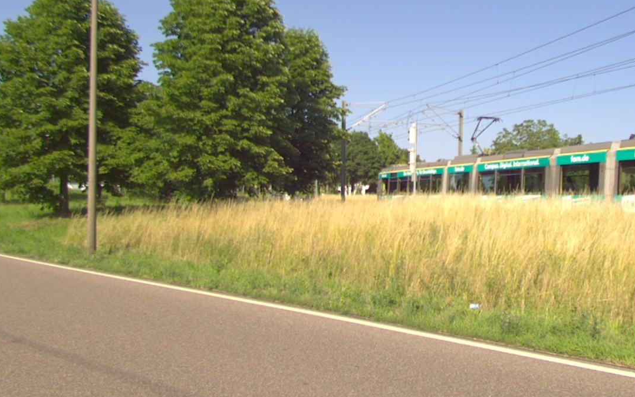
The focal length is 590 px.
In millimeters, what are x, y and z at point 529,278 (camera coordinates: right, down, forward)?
(2947, 1076, 7973)

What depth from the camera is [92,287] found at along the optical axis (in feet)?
33.6

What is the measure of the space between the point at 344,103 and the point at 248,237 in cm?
2674

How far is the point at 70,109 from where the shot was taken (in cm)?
2772

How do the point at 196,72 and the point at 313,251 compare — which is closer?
the point at 313,251

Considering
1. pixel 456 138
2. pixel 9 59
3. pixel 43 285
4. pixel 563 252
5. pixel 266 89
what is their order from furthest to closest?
pixel 456 138
pixel 9 59
pixel 266 89
pixel 43 285
pixel 563 252

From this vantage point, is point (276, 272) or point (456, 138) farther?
point (456, 138)

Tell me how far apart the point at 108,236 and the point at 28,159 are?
11768 millimetres

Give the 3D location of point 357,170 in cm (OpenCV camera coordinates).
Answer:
(545, -357, 7782)

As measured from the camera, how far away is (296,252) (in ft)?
35.6

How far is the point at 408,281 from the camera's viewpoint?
8.85m

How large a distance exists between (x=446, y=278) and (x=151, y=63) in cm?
2054

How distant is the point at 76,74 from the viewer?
87.4 ft

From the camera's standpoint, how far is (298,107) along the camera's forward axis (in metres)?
31.7

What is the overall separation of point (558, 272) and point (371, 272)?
3.01m

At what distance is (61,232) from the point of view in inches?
835

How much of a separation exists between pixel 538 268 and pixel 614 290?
975 millimetres

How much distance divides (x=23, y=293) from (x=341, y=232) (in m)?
5.99

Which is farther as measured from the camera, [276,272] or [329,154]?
[329,154]

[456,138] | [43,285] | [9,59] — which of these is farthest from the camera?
[456,138]

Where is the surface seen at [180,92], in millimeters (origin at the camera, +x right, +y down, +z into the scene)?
(-5171, -3948, 22991)

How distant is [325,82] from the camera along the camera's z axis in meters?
32.1

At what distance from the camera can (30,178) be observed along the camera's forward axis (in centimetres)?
2560
